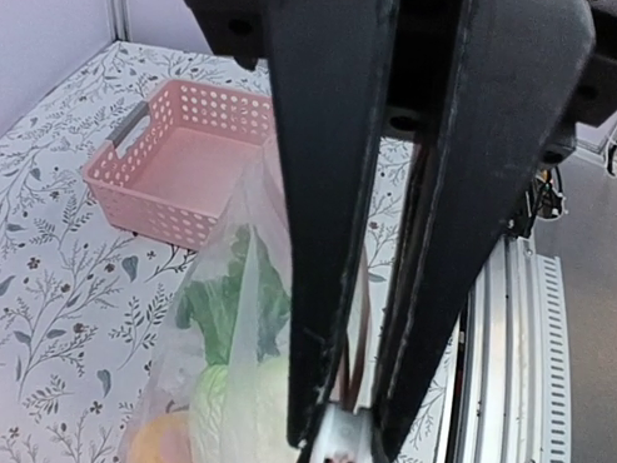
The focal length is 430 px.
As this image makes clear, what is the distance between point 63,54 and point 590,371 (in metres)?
0.957

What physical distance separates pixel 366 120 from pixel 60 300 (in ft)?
1.489

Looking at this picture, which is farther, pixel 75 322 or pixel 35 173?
pixel 35 173

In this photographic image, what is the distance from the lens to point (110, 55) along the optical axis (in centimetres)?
71.6

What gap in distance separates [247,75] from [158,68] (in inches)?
6.49

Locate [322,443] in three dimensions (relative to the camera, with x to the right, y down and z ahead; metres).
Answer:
(0.002, 0.037, 0.069)

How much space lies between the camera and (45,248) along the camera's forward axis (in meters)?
0.440

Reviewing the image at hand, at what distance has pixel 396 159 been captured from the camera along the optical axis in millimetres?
597

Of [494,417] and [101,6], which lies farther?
[101,6]

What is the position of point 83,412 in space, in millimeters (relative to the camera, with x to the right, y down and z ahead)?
(-211, 167, 337)

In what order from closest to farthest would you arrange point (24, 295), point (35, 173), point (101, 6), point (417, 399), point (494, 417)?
point (417, 399) → point (494, 417) → point (24, 295) → point (35, 173) → point (101, 6)

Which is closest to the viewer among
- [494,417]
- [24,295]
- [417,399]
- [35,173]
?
[417,399]

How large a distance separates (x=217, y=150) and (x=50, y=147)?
0.848ft

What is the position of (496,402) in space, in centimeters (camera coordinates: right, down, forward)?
(19.0, 17.5, 38.2)

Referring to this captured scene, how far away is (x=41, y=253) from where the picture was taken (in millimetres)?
436

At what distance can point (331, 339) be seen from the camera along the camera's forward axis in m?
0.061

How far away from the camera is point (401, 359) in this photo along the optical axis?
0.197 feet

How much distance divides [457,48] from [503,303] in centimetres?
47.7

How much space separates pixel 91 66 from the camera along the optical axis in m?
0.687

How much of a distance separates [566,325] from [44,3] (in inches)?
36.16

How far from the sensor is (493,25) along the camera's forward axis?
4.4cm

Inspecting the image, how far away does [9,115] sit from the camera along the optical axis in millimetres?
573

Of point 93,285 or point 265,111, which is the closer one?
point 93,285
